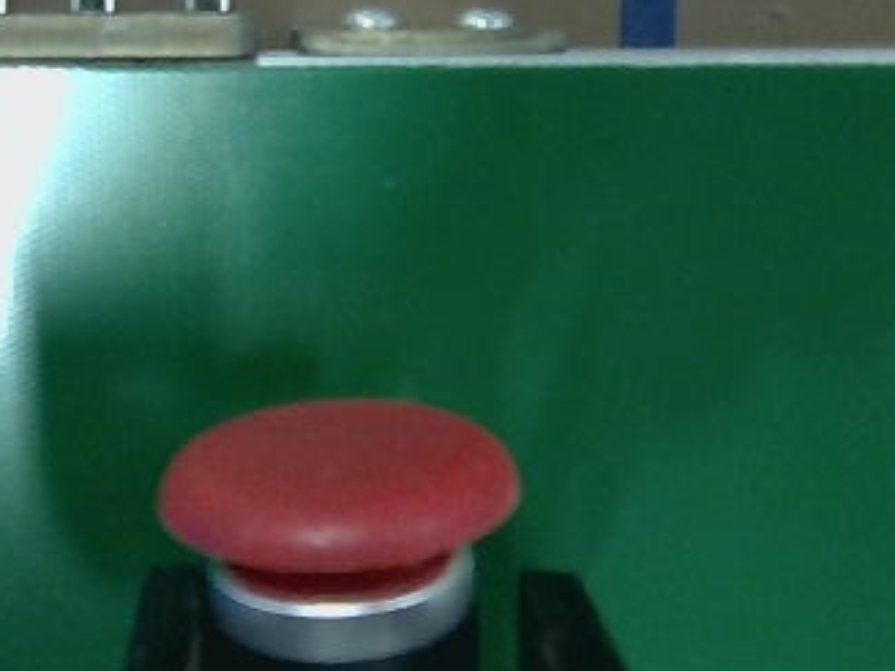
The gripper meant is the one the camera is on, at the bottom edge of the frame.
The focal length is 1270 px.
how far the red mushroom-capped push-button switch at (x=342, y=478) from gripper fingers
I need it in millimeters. 34 millimeters.
